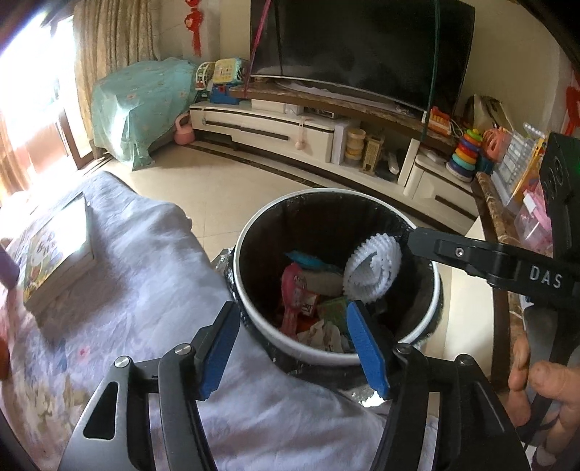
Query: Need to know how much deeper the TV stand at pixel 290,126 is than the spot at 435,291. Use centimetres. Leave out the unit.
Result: 88.0
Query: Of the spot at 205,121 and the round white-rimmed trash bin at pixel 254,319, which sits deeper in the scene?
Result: spot at 205,121
